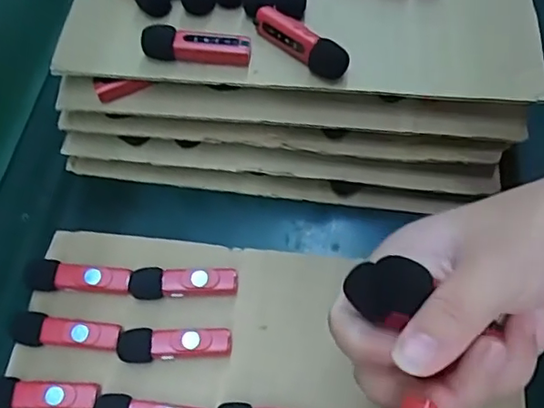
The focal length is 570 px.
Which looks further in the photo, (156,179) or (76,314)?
(156,179)

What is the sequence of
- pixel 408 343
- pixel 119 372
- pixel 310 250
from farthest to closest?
1. pixel 310 250
2. pixel 119 372
3. pixel 408 343

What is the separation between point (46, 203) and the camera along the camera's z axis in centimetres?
39.5

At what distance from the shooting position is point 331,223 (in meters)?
0.385

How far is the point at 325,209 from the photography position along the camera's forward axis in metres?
0.393

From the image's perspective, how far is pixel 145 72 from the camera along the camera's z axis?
0.341 meters

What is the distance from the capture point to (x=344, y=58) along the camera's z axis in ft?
1.081

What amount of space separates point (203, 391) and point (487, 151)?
0.226m

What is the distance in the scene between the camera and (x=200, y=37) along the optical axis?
1.102 ft

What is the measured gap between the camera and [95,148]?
0.389 metres

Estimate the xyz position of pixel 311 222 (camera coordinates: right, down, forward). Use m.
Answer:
(0.026, 0.013, 0.387)

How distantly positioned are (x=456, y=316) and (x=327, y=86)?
0.179 meters

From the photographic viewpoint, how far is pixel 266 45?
35.3 centimetres

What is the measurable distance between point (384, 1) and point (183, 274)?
8.67 inches

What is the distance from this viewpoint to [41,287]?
356mm

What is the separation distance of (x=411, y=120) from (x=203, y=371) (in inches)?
7.72

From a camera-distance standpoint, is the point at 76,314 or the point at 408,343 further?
the point at 76,314

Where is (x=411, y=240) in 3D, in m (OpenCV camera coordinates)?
(0.058, 0.015, 0.240)

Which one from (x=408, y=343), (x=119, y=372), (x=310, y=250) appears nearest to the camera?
(x=408, y=343)

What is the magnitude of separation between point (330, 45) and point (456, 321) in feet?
0.627

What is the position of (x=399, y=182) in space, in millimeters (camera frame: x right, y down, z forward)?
(84, -14, 376)

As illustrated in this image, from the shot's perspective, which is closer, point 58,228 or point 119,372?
point 119,372

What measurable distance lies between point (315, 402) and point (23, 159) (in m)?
0.270
